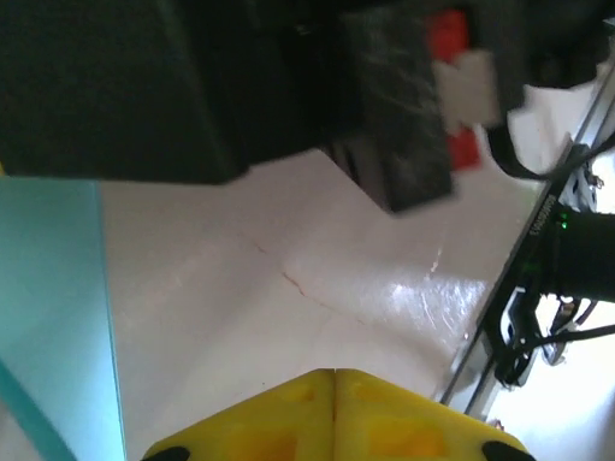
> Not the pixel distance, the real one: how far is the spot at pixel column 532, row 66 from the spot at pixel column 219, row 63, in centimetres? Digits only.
6.1
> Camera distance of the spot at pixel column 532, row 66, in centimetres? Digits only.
9.0
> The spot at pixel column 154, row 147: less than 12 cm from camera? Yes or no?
yes
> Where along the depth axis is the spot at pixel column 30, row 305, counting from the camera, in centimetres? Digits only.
11.3
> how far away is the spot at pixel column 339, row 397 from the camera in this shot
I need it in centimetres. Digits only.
7.8
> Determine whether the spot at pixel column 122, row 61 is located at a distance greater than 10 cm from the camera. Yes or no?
no
